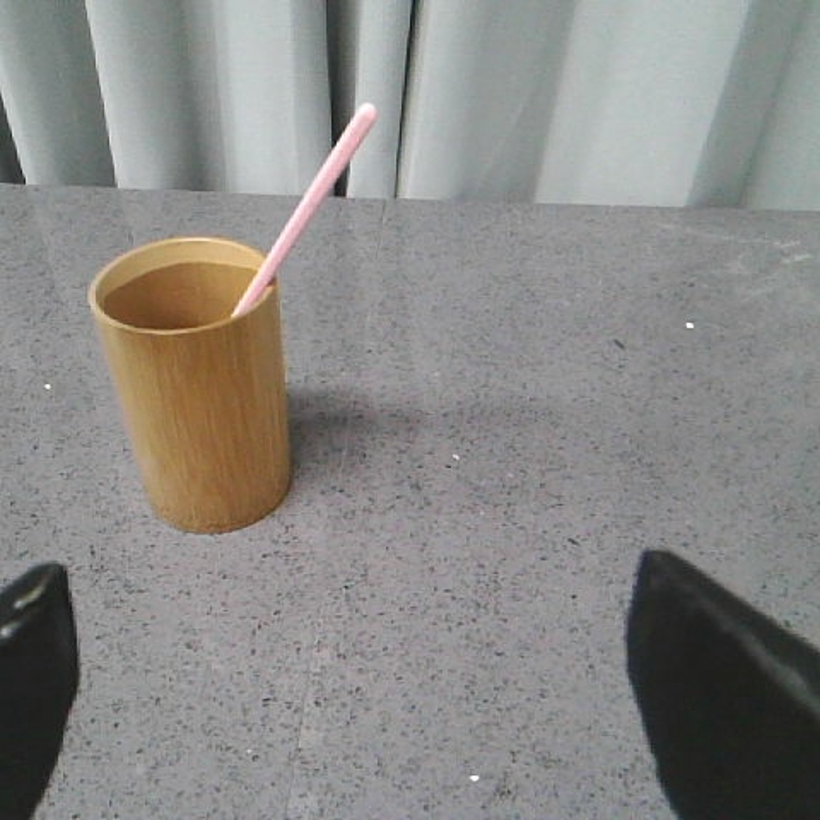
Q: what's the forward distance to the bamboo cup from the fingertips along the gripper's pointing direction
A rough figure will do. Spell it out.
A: Twenty-four centimetres.
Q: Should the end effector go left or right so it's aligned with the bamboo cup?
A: Left.
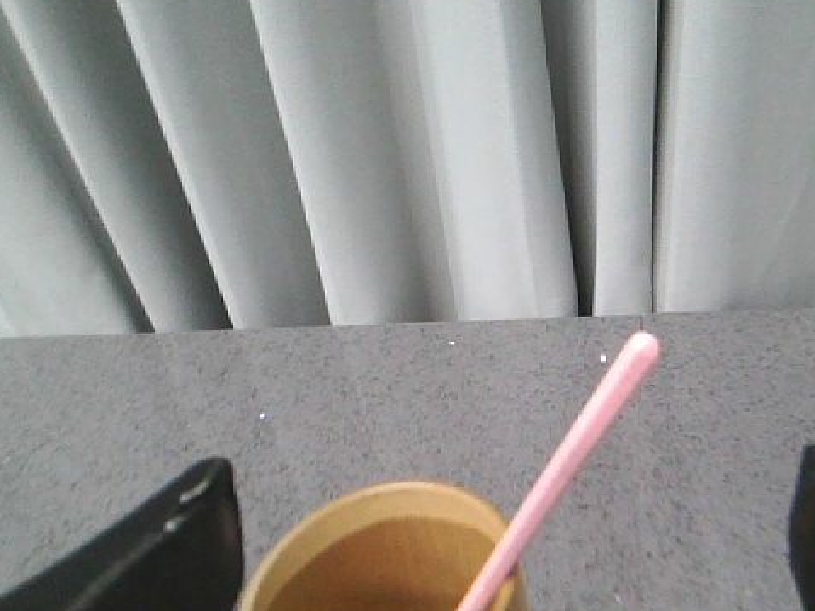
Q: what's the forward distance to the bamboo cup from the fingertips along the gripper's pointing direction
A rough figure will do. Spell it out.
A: Thirteen centimetres.
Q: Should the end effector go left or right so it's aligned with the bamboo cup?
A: Left.
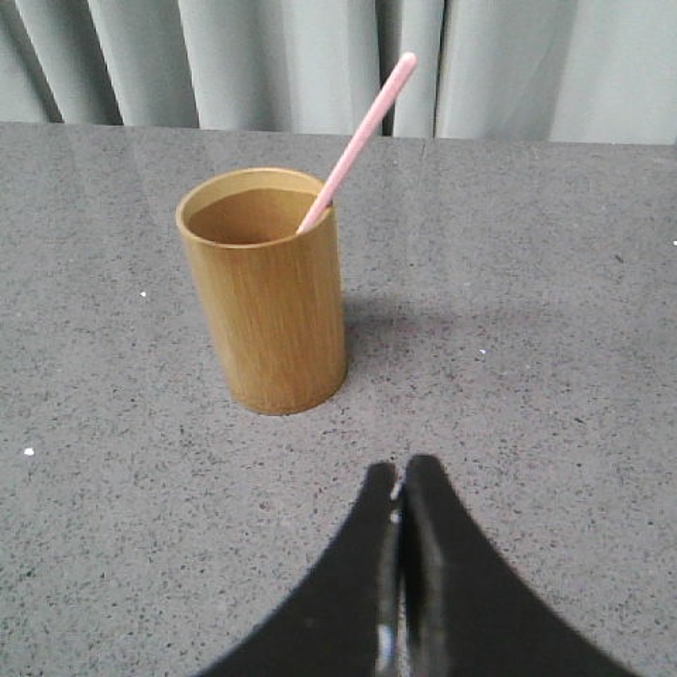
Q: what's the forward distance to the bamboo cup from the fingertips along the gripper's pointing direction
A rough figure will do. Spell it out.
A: Twenty-four centimetres.
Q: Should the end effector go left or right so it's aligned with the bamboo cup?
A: Left.
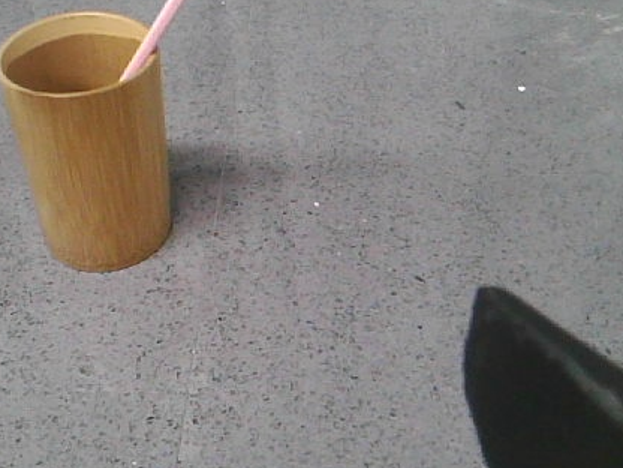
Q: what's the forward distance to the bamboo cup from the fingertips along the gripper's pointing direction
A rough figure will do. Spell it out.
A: Twenty-four centimetres.
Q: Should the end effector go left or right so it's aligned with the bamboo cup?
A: Left.
